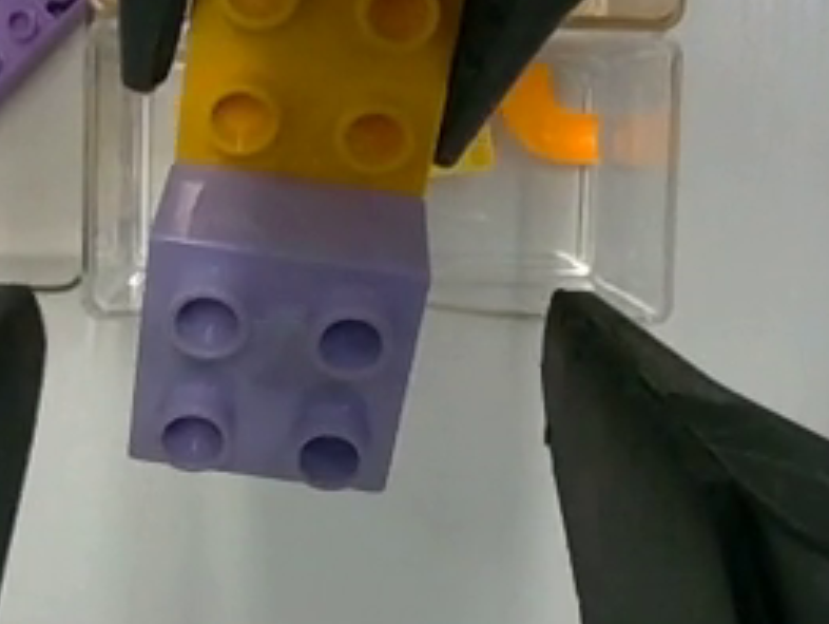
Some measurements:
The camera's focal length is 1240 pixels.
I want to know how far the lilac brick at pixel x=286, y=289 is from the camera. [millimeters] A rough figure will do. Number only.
139
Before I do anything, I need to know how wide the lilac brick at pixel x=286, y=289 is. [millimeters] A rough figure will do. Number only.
31
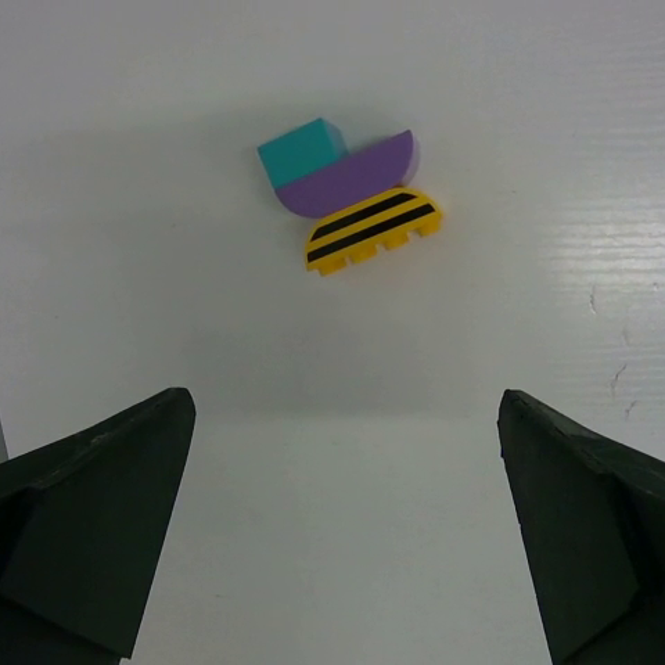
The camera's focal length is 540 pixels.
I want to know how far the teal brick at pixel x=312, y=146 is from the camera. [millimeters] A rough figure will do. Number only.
224
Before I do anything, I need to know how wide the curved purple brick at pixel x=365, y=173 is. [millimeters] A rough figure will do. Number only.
18
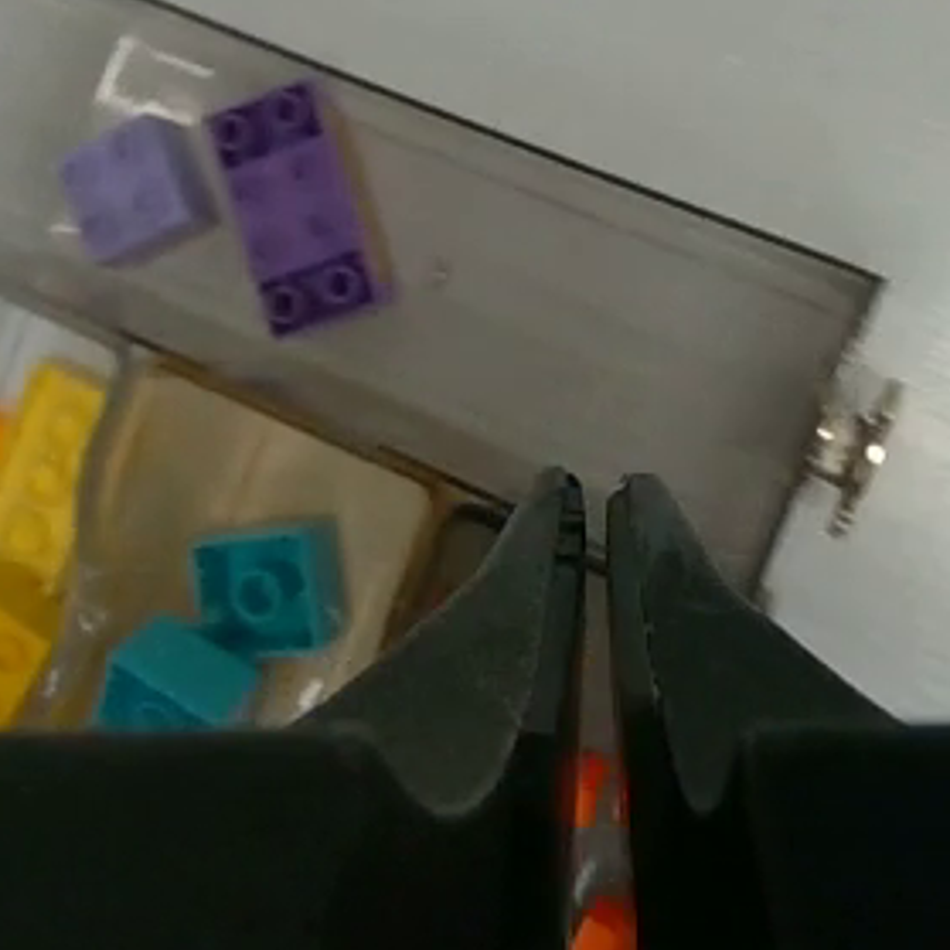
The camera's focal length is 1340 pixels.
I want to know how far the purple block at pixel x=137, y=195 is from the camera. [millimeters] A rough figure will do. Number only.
355
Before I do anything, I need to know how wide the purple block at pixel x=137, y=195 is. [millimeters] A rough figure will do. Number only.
33
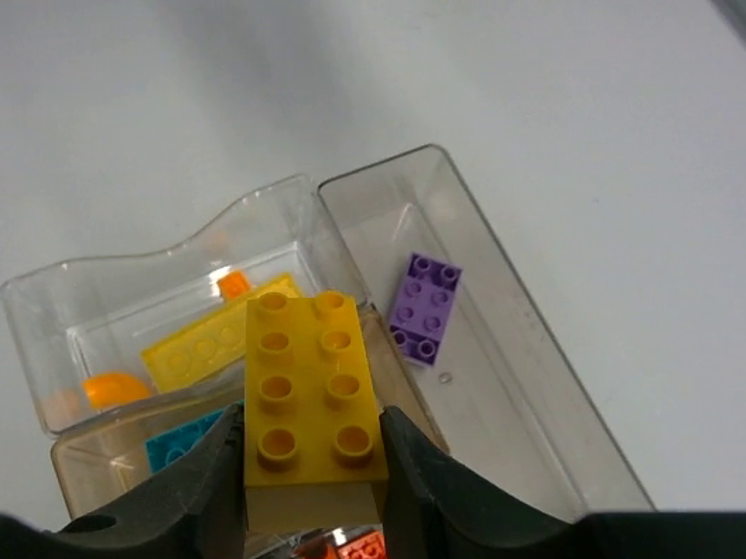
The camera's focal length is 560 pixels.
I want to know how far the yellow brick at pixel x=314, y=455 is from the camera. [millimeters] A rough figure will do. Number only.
123
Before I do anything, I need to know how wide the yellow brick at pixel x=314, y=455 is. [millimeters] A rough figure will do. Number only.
31
